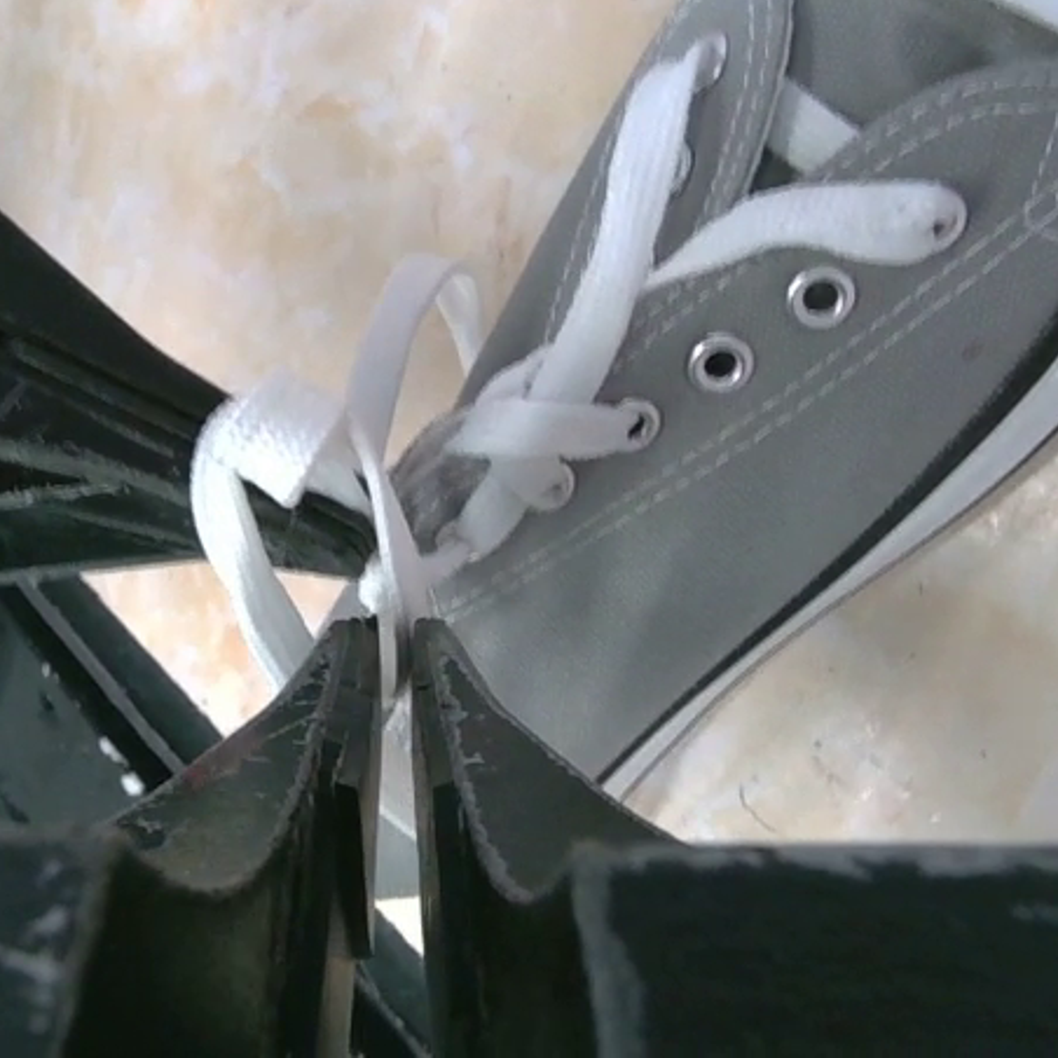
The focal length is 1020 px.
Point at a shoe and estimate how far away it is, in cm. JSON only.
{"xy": [937, 155], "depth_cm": 13.2}
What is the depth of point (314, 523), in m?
0.145
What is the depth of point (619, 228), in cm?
14.5
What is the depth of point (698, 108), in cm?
14.8
